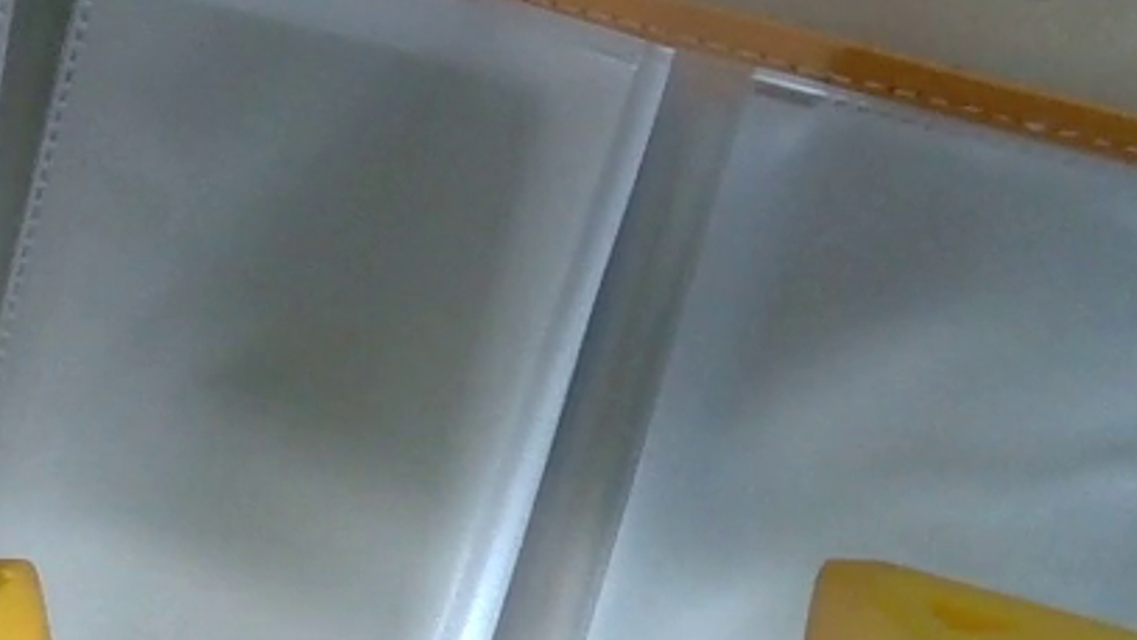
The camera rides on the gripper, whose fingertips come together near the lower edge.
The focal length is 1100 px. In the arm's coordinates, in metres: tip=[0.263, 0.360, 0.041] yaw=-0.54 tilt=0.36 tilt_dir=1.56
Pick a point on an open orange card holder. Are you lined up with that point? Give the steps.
Open orange card holder: pixel (367, 359)
Going straight down, the gripper lands at: (466, 513)
Error right in the picture ~ -0.011 m
Error up in the picture ~ 0.016 m
Picture right, in the arm's axes = (cos(yaw), sin(yaw)) = (cos(-0.54), sin(-0.54)) = (0.858, -0.514)
Picture up, in the arm's axes = (-sin(yaw), cos(yaw)) = (0.514, 0.858)
Move = error right * picture right + error up * picture up = -0.011 * (0.858, -0.514) + 0.016 * (0.514, 0.858) = (-0.001, 0.019) m
New position = tip + move = (0.263, 0.360) + (-0.001, 0.019) = (0.262, 0.379) m
Distance to move = sqrt((-0.001)**2 + 0.019**2) = 0.019 m
Lined up (within 0.02 m)? 0.019 < 0.02, so yes
